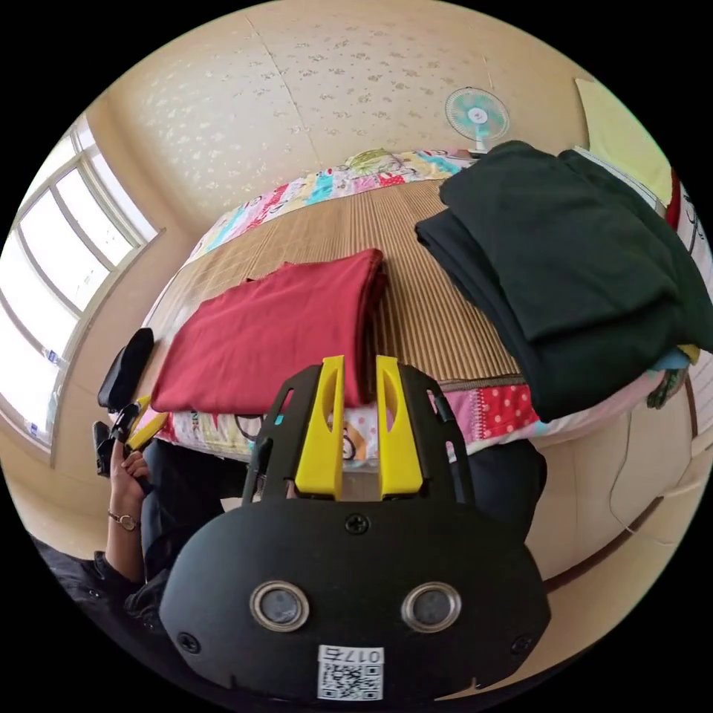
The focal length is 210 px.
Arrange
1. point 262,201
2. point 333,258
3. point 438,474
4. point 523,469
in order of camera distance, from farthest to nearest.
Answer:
point 262,201, point 333,258, point 523,469, point 438,474

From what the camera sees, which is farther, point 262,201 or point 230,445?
point 262,201

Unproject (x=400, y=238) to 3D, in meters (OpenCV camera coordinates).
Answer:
(0.110, -0.307, 0.449)

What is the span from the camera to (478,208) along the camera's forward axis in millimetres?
189

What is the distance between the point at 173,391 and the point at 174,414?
55mm

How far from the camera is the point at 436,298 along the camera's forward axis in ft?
1.10

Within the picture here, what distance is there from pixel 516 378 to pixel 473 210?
0.769 ft

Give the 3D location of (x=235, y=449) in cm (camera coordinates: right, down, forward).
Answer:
(-21.9, 15.6, 32.7)

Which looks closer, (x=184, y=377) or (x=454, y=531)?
(x=454, y=531)

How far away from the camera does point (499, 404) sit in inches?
9.48

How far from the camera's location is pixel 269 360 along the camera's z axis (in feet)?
1.03

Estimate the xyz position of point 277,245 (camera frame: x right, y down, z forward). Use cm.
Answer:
(-26.3, -39.8, 60.7)

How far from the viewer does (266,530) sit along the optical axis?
1.63 inches

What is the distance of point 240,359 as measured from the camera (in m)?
0.34

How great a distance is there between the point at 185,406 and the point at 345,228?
0.62 m

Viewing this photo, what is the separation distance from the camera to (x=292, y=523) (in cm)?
4.4

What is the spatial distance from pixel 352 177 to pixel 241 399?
120.7 cm

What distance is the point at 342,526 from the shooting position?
0.04 metres

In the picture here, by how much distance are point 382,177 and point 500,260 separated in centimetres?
96.7

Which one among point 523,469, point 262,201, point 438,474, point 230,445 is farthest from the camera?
point 262,201

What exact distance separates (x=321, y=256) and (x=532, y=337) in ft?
1.61

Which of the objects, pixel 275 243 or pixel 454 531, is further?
pixel 275 243

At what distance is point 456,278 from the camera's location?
309 mm
